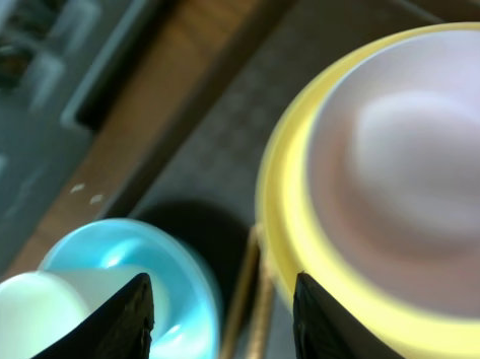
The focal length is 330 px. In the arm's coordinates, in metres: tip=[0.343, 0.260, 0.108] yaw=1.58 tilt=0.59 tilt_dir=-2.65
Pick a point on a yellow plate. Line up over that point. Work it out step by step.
Yellow plate: pixel (435, 339)
Going straight down, the gripper lands at: (271, 257)
Gap right in the picture ≈ 0.085 m
Gap up in the picture ≈ -0.041 m
Picture right, in the arm's axes = (cos(yaw), sin(yaw)) = (cos(1.58), sin(1.58)) = (-0.009, 1.000)
Picture up, in the arm's axes = (-sin(yaw), cos(yaw)) = (-1.000, -0.009)
Move = gap right · picture right + gap up · picture up = 0.085 · (-0.009, 1.000) + (-0.041) · (-1.000, -0.009) = (0.040, 0.085) m
Goal = tip + move = (0.343, 0.260) + (0.040, 0.085) = (0.383, 0.345) m
Distance to move = √(0.040² + 0.085²) = 0.094 m
Lined up to begin with (within 0.02 m)? 0.094 ≥ 0.02, so no
